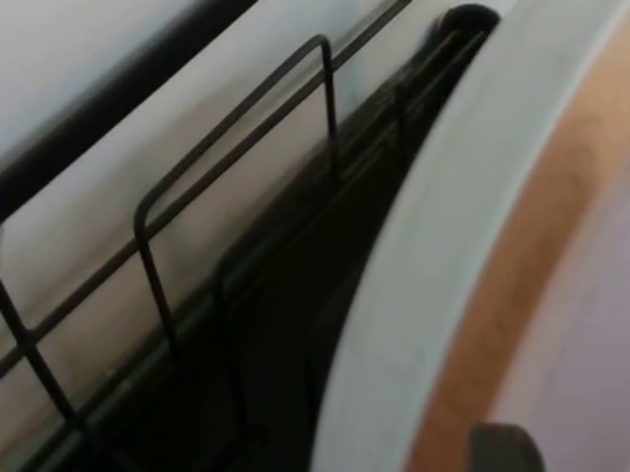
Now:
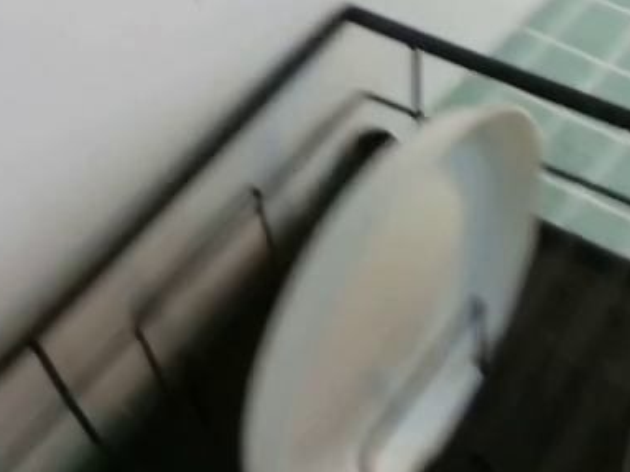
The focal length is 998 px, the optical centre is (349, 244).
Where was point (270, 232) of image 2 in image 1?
[334, 123]
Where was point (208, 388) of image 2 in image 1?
[232, 337]
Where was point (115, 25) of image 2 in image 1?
out of view
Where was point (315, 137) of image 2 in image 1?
out of view
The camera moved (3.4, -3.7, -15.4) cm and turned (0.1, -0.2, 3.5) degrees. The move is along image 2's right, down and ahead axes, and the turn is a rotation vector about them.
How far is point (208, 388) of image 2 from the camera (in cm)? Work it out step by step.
In image 1: (232, 337)
Lens distortion: small
Corrected for the turn = (232, 337) rotated by (-0.1, 0.2, -3.5) degrees = (241, 346)
Disparity in y = 346 - 388 = -42 px
Pixels from centre = 346 - 244 = 102 px
Depth = (focal length · move down - pixels from centre · move ahead) / disparity = (998 · (-3.7) - 102 · (-15.4)) / (-42) = (-3692.6 - (-1570.8)) / (-42) = -2121.8 / (-42) = 50.5 cm
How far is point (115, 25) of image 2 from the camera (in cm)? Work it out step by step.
In image 1: out of view, so can't triangulate
Depth ≈ 37.9 cm
